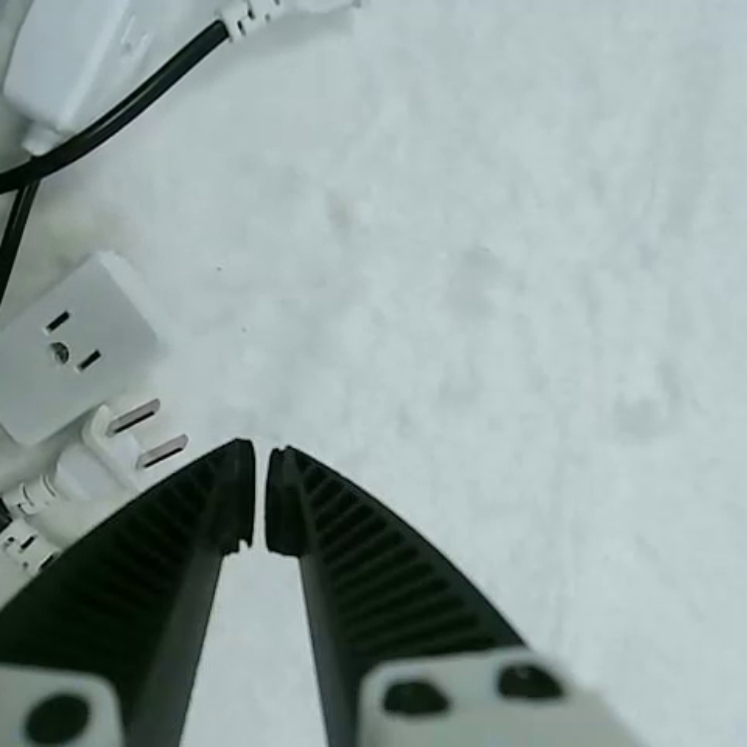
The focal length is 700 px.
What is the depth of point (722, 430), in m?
0.199
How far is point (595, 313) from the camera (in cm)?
19.6
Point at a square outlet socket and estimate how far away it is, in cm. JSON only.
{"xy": [59, 366], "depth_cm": 17.3}
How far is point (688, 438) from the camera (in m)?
0.199
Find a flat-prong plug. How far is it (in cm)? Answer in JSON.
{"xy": [106, 448], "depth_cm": 18.0}
